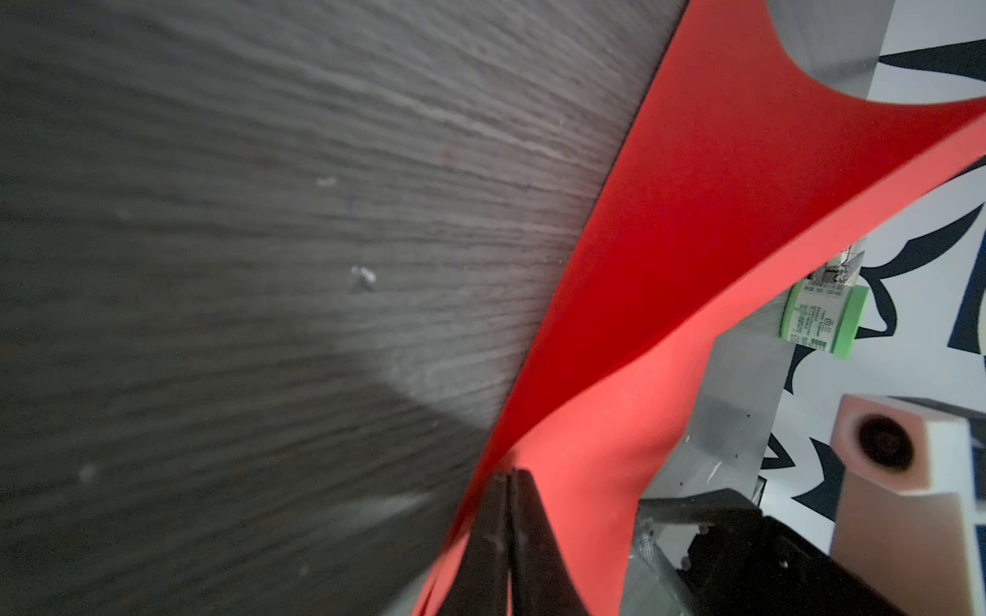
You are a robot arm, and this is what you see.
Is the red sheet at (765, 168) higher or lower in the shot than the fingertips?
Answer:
higher
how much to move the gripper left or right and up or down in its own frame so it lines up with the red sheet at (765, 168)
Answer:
6.6 centimetres to the right; 7.6 centimetres up
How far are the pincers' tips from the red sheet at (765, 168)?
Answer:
~10.5 centimetres
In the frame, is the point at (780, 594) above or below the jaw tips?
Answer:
below
